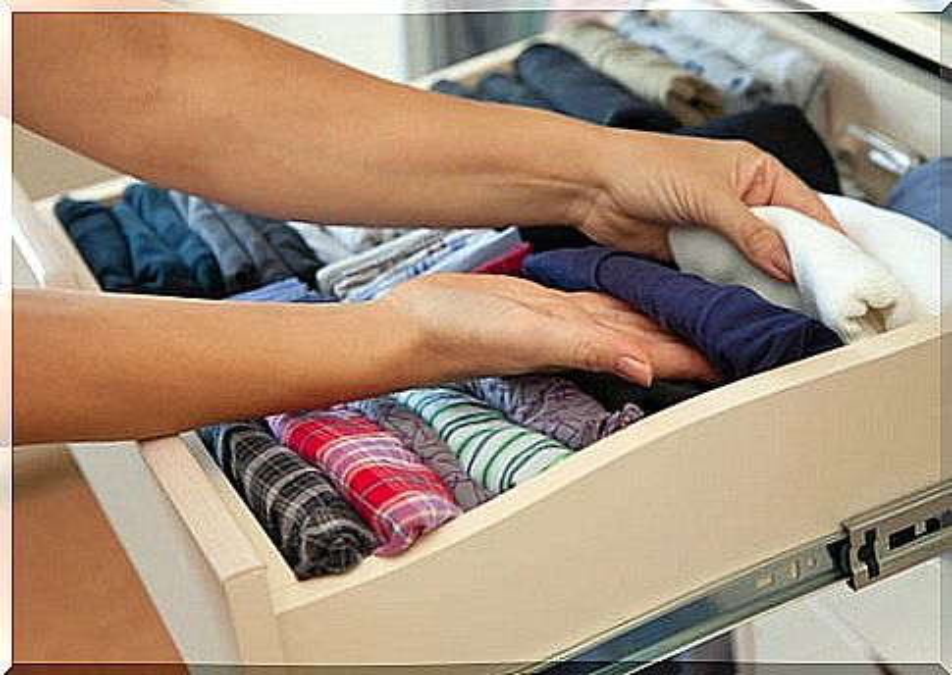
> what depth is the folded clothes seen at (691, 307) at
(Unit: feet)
Roughly 4.4 ft.
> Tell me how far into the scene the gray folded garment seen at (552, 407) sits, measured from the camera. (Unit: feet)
Approximately 4.3 ft.
